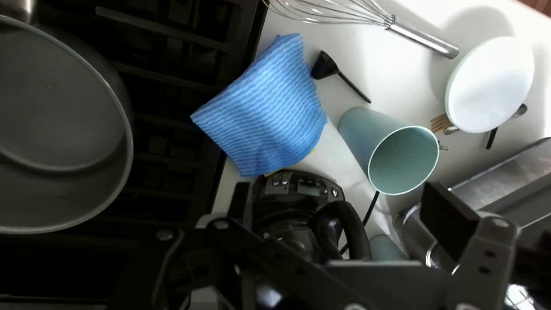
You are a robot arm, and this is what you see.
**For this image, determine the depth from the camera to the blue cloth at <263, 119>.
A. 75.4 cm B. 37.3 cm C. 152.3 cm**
B.

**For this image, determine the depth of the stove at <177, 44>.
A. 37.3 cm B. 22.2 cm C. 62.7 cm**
A.

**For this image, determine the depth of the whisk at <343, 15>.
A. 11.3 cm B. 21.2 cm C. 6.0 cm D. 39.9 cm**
D.

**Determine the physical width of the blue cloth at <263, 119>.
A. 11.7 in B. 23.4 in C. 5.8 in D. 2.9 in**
C.

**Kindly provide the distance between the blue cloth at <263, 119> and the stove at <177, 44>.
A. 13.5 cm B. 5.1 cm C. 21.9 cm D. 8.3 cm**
A.

